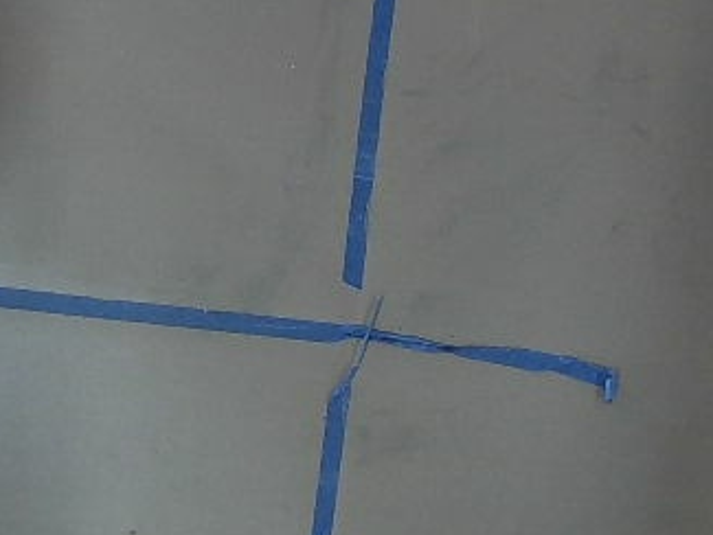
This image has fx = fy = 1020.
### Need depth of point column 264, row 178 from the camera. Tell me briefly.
The estimated depth of point column 264, row 178 from the camera is 48.7 centimeters.

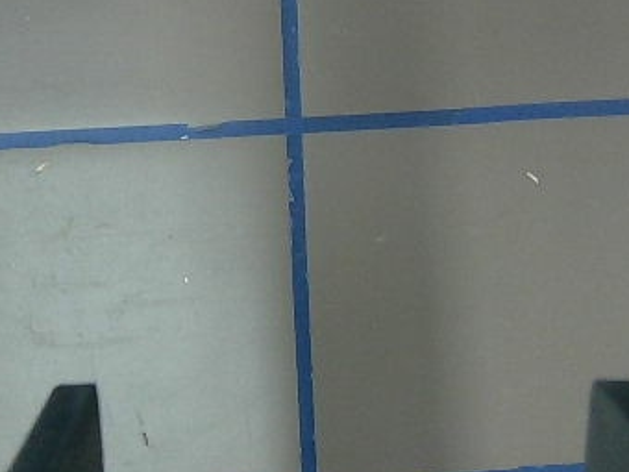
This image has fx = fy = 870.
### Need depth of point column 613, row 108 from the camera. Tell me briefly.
The estimated depth of point column 613, row 108 from the camera is 53.9 centimeters.

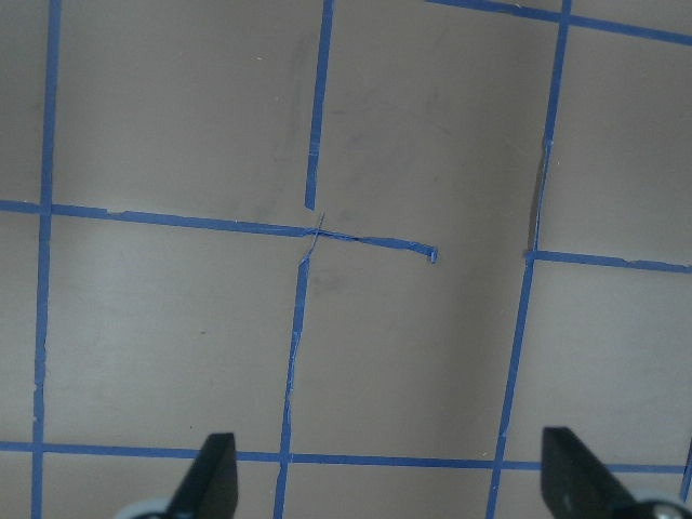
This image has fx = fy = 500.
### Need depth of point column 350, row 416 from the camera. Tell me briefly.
The estimated depth of point column 350, row 416 from the camera is 52.9 centimeters.

